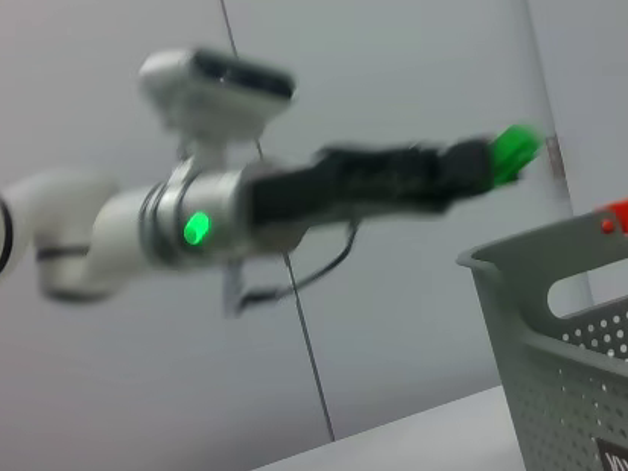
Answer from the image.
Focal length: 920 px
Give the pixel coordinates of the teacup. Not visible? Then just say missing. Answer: missing
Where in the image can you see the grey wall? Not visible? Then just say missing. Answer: x=355, y=15
